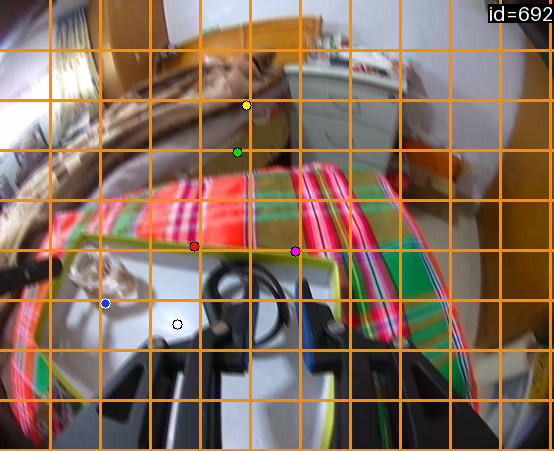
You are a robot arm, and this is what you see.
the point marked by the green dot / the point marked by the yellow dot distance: 15 centimeters
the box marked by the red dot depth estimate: 15 centimeters
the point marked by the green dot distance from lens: 63 centimeters
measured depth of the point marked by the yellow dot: 56 centimeters
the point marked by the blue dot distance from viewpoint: 14 centimeters
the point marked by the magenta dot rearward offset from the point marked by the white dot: 4 centimeters
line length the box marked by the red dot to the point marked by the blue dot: 11 centimeters
